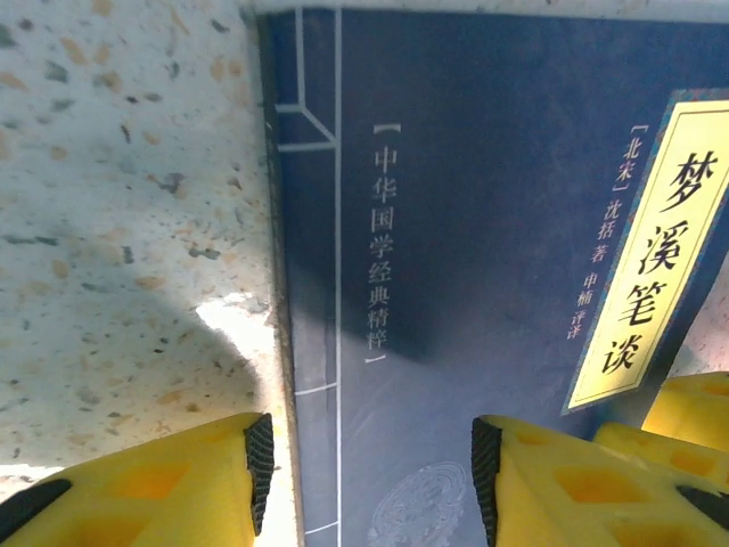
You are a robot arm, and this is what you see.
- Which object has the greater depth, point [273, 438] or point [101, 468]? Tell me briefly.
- Probably point [273, 438].
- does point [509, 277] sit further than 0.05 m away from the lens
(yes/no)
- yes
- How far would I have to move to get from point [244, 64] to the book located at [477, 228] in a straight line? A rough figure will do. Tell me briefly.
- About 0.05 m, straight-line.
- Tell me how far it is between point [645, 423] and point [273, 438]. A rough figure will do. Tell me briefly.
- About 0.15 m apart.
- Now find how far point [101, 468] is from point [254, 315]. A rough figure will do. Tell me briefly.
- ~0.03 m
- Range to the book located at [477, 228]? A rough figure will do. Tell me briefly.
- Roughly 0.09 m.
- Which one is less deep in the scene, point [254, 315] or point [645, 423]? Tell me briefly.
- Point [254, 315], it seems.
